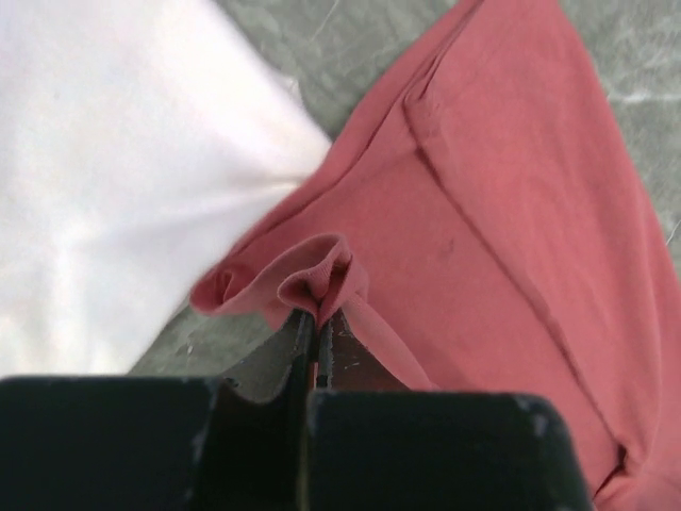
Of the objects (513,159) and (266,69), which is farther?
(513,159)

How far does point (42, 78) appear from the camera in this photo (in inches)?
6.20

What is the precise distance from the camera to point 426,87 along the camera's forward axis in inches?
8.39

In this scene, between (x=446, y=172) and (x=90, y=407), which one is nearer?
(x=90, y=407)

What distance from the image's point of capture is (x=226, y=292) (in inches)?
7.86

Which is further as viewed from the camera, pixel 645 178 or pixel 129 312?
pixel 645 178

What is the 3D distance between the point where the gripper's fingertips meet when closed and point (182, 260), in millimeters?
72

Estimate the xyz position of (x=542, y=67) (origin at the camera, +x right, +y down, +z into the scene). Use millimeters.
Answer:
(123, -115, 250)

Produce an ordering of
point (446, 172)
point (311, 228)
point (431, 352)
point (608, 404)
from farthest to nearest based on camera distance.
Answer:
point (608, 404) → point (431, 352) → point (446, 172) → point (311, 228)

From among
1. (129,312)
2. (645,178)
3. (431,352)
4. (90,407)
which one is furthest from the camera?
(645,178)

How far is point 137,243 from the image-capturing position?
177 mm

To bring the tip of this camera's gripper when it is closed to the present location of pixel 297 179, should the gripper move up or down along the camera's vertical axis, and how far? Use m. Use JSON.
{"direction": "up", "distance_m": 0.053}

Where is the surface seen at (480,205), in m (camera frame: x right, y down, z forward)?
(0.089, -0.033, 0.261)

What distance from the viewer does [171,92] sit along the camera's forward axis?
6.73 inches

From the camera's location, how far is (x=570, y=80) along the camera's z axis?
256mm

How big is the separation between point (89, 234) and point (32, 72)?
0.06 meters

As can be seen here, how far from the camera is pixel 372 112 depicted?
8.15 inches

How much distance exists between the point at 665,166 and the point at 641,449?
23.1cm

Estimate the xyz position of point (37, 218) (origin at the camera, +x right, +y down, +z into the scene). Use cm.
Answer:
(-12.1, -1.6, 16.5)

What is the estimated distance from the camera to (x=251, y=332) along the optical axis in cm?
23.3

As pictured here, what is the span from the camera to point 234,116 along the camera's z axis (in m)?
0.18

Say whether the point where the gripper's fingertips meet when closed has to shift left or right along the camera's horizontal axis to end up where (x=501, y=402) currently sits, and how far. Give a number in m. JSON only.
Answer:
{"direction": "right", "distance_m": 0.019}

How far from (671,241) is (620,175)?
0.294ft

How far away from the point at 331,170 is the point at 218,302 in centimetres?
8.4

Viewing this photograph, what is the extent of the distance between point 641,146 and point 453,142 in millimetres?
157

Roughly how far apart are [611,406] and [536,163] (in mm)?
218

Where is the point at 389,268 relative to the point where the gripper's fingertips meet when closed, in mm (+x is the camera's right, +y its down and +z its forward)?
(37, -11, 101)
